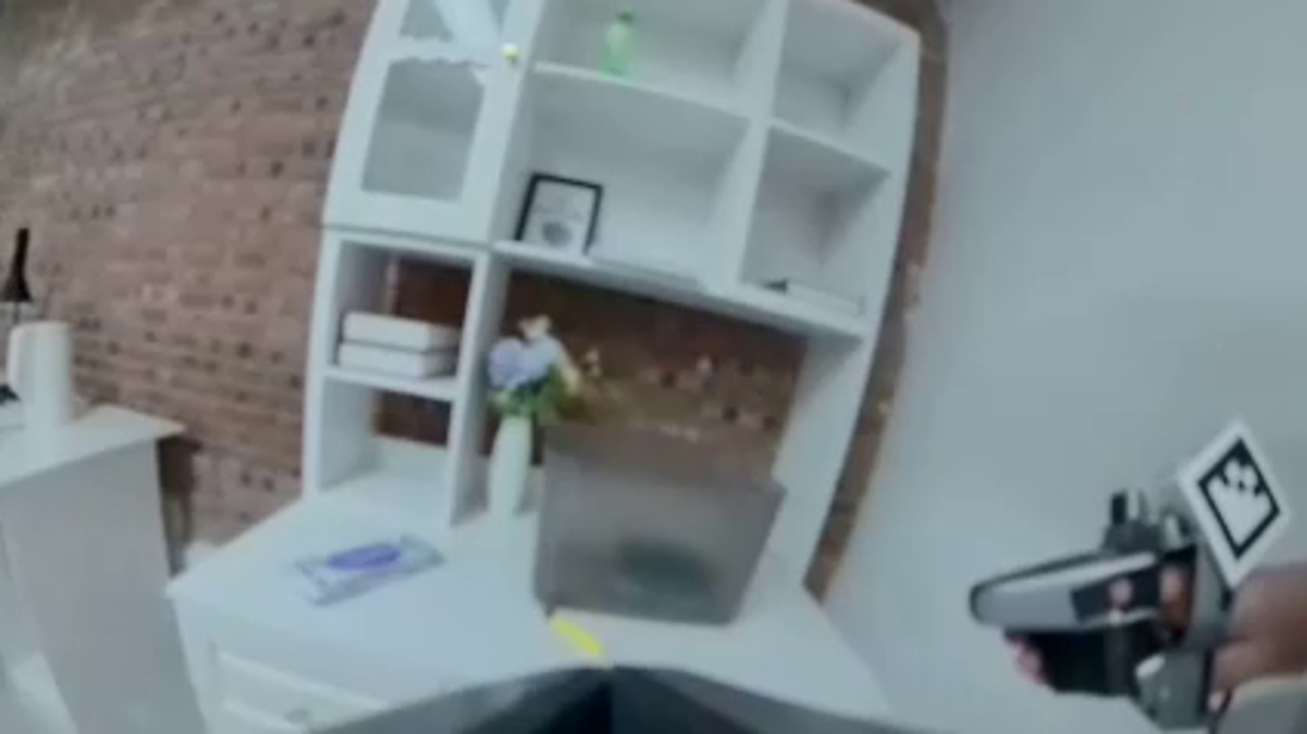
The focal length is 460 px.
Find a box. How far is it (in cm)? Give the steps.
Pixel: (664, 531)
Opposite edges: (536, 512), (766, 537)
Span in pixels = sqrt((766 - 536)^2 + (537 - 512)^2) = 231 px
Actual span: about 32.9 cm
Distance from the camera = focal length * actual span / span in pixels = 460 * 32.9 / 231 = 65.5 cm
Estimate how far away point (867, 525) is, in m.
1.219
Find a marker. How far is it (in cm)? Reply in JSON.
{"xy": [571, 636], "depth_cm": 59.8}
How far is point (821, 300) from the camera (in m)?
0.763
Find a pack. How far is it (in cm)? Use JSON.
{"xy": [362, 565], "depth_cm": 61.3}
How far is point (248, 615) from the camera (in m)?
0.473
